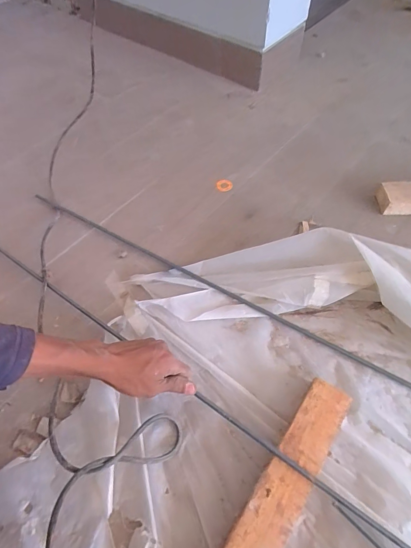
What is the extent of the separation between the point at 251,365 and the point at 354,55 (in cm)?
100.9

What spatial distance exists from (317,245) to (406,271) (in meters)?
0.130

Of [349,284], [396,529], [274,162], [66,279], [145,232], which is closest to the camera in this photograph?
[396,529]

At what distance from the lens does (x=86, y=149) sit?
30.07 inches

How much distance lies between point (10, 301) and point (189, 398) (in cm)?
34.1

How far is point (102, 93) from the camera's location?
0.902m

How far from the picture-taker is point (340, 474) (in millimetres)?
419

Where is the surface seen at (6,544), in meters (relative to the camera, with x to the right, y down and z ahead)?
(-0.224, 0.304, 0.380)

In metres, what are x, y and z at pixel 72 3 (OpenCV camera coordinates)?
(-0.470, -0.952, 1.158)

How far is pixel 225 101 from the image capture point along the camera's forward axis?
883 mm

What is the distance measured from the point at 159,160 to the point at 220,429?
0.554 m

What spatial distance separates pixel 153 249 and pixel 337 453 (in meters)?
0.418

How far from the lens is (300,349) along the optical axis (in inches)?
19.77

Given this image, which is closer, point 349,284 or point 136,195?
point 349,284

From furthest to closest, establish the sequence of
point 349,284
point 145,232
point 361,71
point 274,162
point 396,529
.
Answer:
point 361,71 → point 274,162 → point 145,232 → point 349,284 → point 396,529

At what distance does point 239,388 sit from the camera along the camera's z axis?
1.555ft

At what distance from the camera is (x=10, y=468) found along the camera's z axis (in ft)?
1.380

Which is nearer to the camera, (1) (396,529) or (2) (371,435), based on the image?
(1) (396,529)

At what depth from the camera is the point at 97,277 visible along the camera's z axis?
574mm

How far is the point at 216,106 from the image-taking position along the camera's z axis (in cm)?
86.1

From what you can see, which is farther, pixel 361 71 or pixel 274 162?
pixel 361 71

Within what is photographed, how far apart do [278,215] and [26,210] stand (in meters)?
0.511

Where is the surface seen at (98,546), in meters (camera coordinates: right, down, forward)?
(-0.120, 0.306, 0.380)
